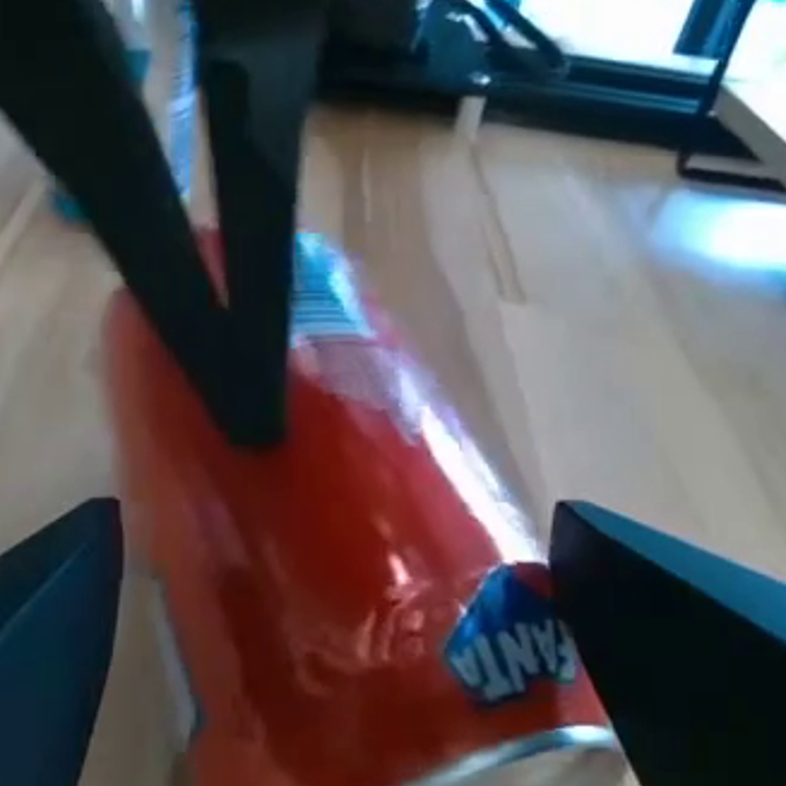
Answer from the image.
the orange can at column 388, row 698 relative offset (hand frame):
0 centimeters to the right / 1 centimeter down / 2 centimeters back
